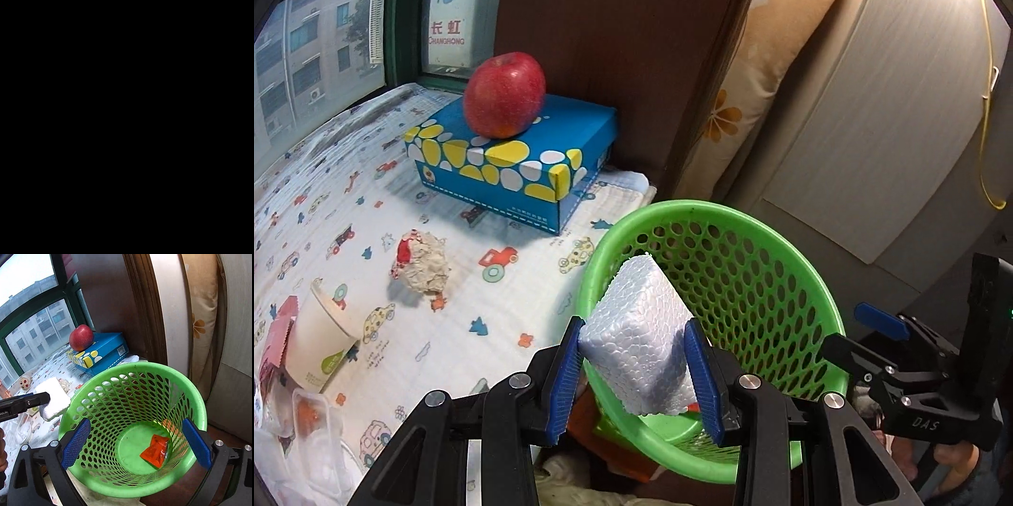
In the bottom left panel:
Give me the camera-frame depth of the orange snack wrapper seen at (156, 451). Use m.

Around 0.316 meters.

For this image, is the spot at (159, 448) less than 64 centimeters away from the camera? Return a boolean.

True

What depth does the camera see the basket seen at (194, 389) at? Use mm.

Approximately 181 millimeters.

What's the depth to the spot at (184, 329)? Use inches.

Estimated at 19.5 inches.

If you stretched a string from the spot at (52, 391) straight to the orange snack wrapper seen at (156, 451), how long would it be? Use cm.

Somewhere around 32.9 centimeters.

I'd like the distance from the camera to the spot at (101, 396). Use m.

I'd estimate 0.306 meters.

